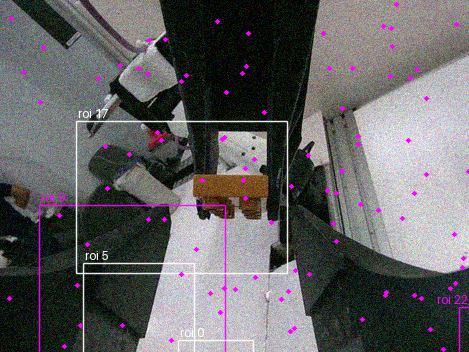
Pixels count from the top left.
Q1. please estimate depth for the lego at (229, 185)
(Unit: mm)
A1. 119 mm

